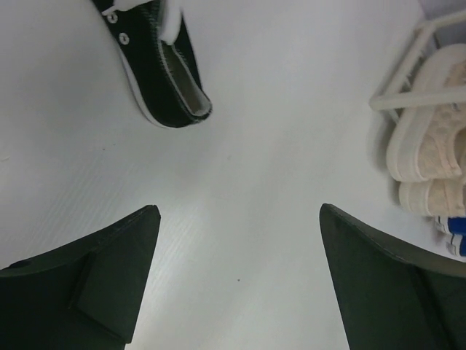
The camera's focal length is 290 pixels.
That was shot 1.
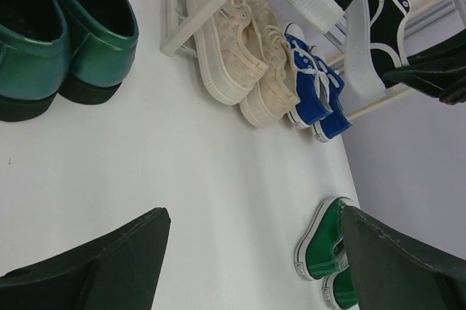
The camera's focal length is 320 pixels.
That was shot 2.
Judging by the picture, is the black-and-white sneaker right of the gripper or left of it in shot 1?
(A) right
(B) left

(B) left

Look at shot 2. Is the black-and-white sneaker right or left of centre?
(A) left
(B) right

(B) right

